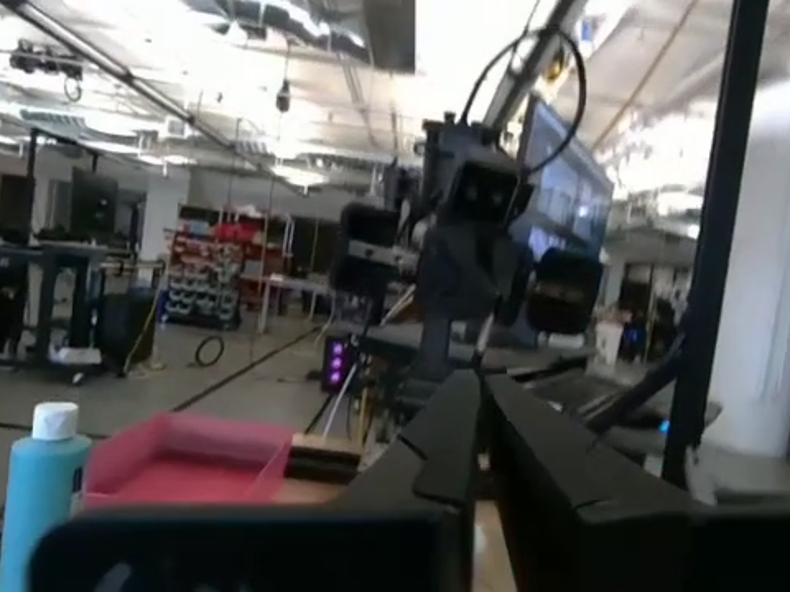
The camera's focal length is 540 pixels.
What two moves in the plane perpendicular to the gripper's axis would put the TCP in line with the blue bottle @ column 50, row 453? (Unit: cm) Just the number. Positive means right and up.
[-28.7, -17.7]
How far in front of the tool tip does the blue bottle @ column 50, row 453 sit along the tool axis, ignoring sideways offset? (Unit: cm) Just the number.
22.2
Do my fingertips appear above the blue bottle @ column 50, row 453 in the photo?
yes
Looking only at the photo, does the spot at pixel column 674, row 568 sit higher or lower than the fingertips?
lower
